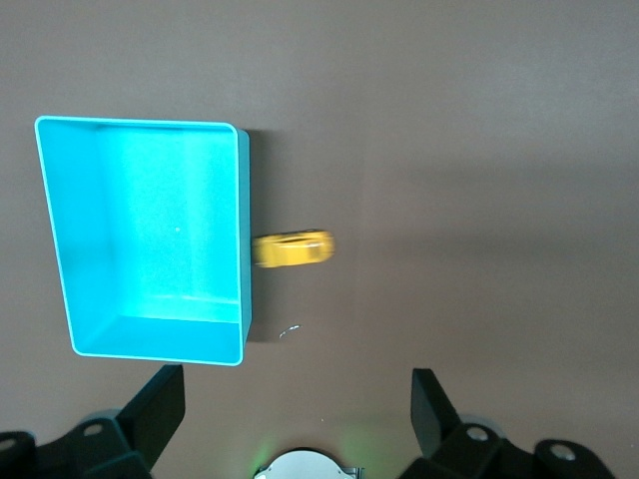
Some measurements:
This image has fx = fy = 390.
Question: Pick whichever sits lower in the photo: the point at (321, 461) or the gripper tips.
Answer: The point at (321, 461).

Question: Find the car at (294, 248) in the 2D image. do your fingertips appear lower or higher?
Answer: Lower.

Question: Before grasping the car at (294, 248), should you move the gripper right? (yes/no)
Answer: No.

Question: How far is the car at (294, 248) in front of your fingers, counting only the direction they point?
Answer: 41.4 cm.

